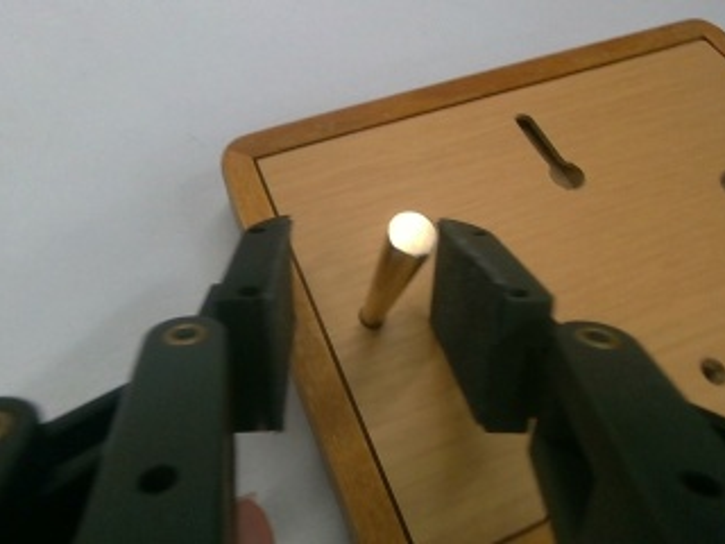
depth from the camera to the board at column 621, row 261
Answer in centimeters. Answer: 11.3 centimeters
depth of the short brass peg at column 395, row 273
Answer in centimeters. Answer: 8.1 centimeters
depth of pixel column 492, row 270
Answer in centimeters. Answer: 8.2 centimeters
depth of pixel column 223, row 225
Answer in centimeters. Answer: 14.3 centimeters
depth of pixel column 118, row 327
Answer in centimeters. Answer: 12.5 centimeters
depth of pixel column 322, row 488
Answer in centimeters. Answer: 11.3 centimeters
